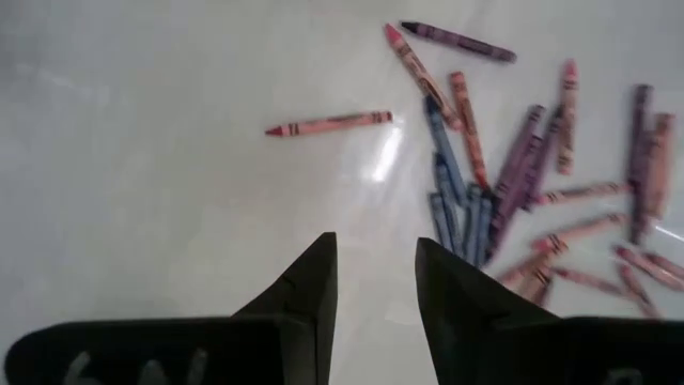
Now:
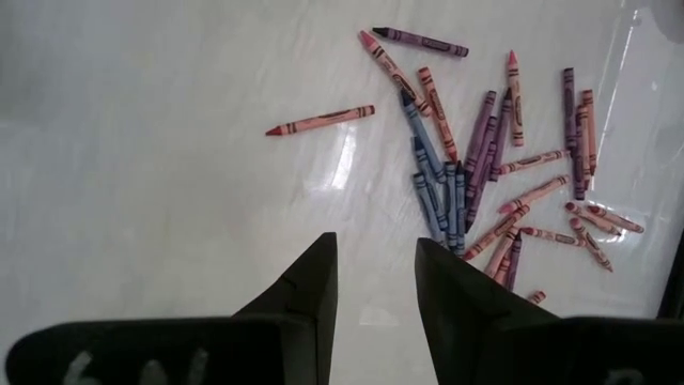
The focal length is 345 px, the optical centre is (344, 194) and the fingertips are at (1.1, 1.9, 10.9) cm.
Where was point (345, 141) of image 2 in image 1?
[355, 149]
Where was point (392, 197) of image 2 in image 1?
[404, 216]
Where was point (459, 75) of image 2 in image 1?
[500, 83]
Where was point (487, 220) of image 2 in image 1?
[514, 255]
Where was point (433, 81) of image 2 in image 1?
[467, 89]
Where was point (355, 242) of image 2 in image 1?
[361, 258]
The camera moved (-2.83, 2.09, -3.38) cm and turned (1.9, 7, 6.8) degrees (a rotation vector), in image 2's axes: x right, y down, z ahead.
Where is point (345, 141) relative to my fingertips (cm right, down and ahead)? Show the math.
In image 1: (355, 149)
Lens distortion: small
Corrected for the turn = (355, 149) rotated by (-1.9, -7, -6.8) degrees = (308, 162)
Parallax in x = 308 - 345 = -37 px
Pixels from centre = 308 - 344 = -36 px
Depth = (focal length × move right - pixels from centre × move ahead) / parallax = (345 × (-2.83) - (-36) × (-3.38)) / (-37) = (-976.35 - 121.68) / (-37) = -1098.03 / (-37) = 29.7 cm
Right of the camera = (x - centre x) × depth / focal length = (345 - 344) × 29.7 / 345 = 0.1 cm
Down from the camera = (y - centre y) × depth / focal length = (141 - 194) × 29.7 / 345 = -4.6 cm
Offset = (right, down, depth) - fingertips = (0.1, -4.6, 29.7) - (1.1, 1.9, 10.9) = (-1.0, -6.5, 18.8) cm
Would the fingertips close on that exact spot? no
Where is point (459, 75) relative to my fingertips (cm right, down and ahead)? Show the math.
In image 1: (500, 83)
Lens distortion: small
Corrected for the turn = (500, 83) rotated by (-1.9, -7, -6.8) degrees = (438, 86)
Parallax in x = 438 - 459 = -21 px
Pixels from centre = 438 - 344 = 94 px
Depth = (focal length × move right - pixels from centre × move ahead) / parallax = (345 × (-2.83) - 94 × (-3.38)) / (-21) = (-976.35 - (-317.72)) / (-21) = -658.63 / (-21) = 31.4 cm
Right of the camera = (x - centre x) × depth / focal length = (459 - 344) × 31.4 / 345 = 10.5 cm
Down from the camera = (y - centre y) × depth / focal length = (75 - 194) × 31.4 / 345 = -10.8 cm
Offset = (right, down, depth) - fingertips = (10.5, -10.8, 31.4) - (1.1, 1.9, 10.9) = (9.4, -12.7, 20.5) cm
Would the fingertips close on that exact spot? no
